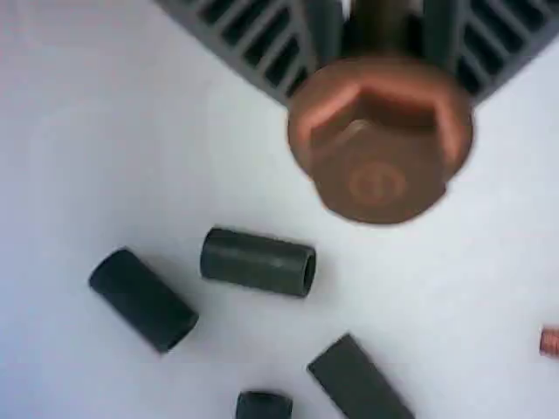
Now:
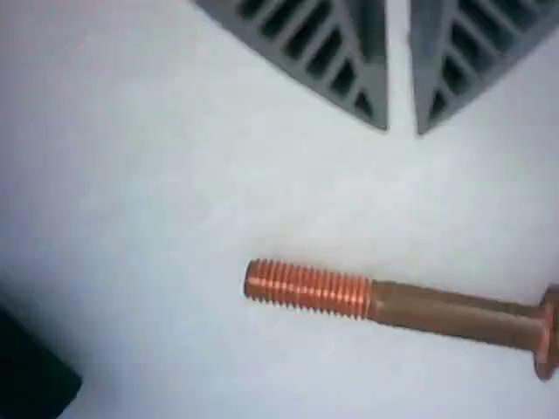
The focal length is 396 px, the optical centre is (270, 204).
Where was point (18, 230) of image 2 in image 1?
out of view
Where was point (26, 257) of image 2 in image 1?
out of view
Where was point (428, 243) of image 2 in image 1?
[278, 185]
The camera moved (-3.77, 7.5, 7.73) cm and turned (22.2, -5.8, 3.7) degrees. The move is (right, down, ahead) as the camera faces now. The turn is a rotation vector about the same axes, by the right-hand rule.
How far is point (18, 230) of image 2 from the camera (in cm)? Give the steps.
Match in image 1: out of view, so can't triangulate
Depth by eye ≈ 18.6 cm
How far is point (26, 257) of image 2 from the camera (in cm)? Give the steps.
Match in image 1: out of view, so can't triangulate
Depth by eye ≈ 18.2 cm
